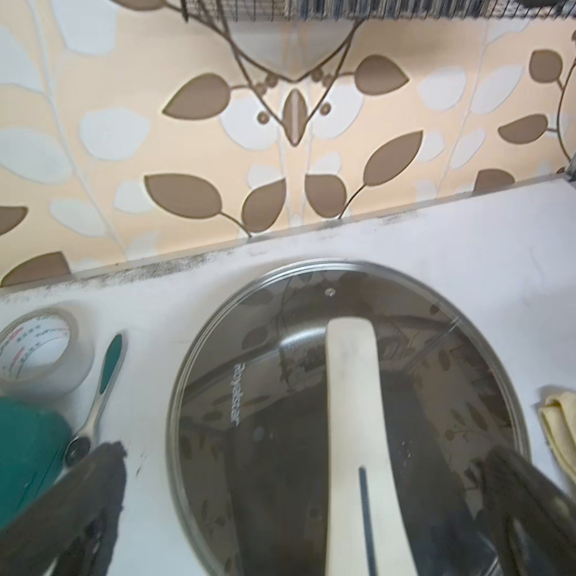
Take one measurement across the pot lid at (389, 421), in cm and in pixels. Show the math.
Physical size ~ 31.2 cm
Edge pixels: (168, 421), (522, 421)
Size in the image = 522 - 168 = 354 px
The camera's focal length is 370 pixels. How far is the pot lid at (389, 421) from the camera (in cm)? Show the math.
Depth = focal length * physical size / size in the image = 370 * 31.2 / 354 = 32.6 cm
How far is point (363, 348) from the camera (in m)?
0.29
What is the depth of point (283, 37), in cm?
43.4
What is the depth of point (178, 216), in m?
0.55
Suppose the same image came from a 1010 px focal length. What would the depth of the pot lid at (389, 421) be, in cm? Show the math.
Depth = focal length * physical size / size in the image = 1010 * 31.2 / 354 = 89.0 cm
